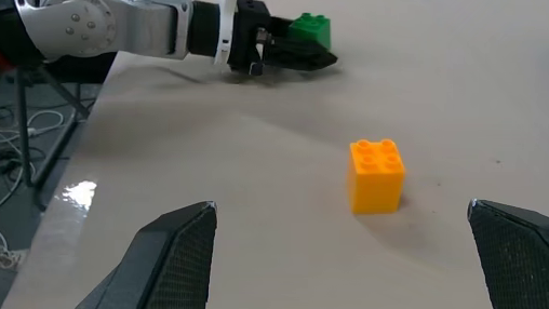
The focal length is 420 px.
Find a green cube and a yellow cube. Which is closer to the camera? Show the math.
Green cube: at (311, 27), depth ≈ 38.0 cm
Yellow cube: at (376, 165), depth ≈ 24.1 cm
Depths: 24.1 < 38.0
Answer: yellow cube
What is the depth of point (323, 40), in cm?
39.5
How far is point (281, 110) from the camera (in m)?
0.361
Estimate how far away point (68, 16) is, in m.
0.302
